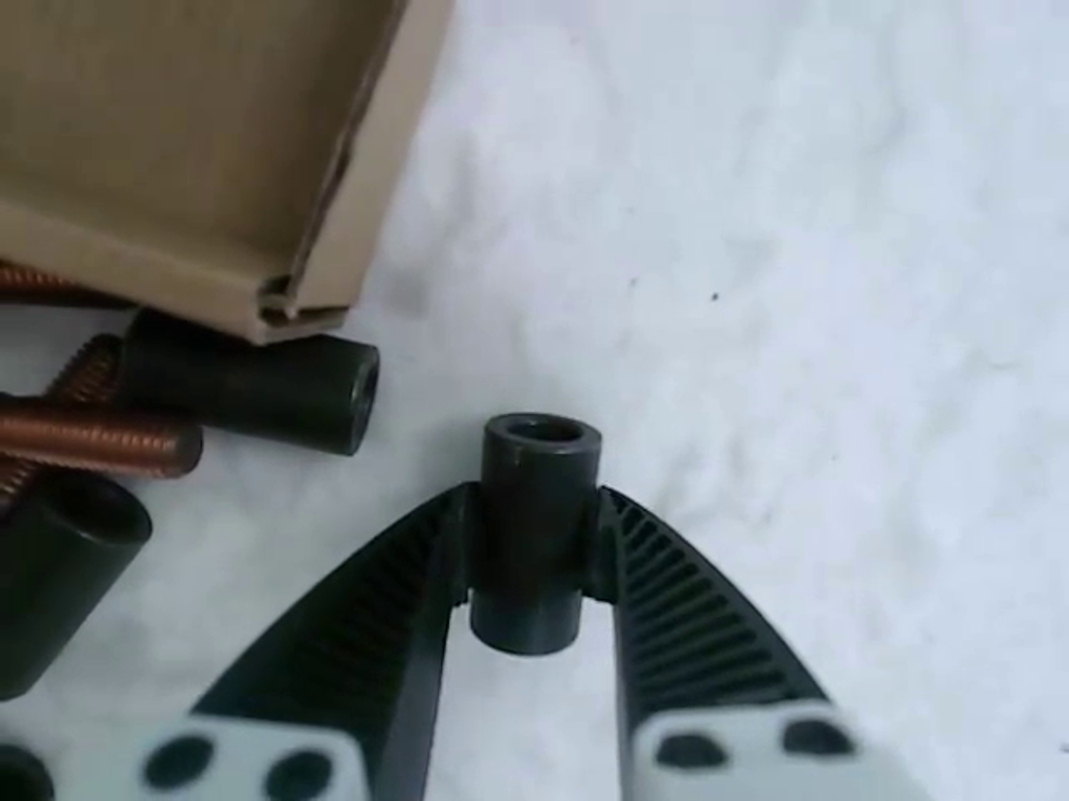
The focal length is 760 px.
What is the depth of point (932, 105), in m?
0.125
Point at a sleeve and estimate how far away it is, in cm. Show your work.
Position in the image: (542, 453)
Edges: (525, 655), (544, 414)
Span in the image = sqrt((544 - 525)**2 + (655 - 414)**2) = 242 px
Real span ~ 3.8 cm
Distance = focal length * real span / span in the image = 760 * 3.8 / 242 = 11.9 cm
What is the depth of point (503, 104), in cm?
12.3
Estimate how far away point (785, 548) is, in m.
0.135
